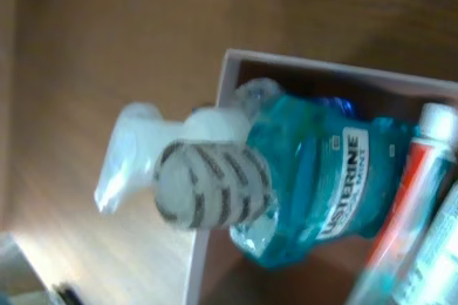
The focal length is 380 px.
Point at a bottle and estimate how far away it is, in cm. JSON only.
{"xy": [321, 160], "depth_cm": 17.4}
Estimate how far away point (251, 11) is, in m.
0.343
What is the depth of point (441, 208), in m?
0.221
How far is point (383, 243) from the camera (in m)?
0.229
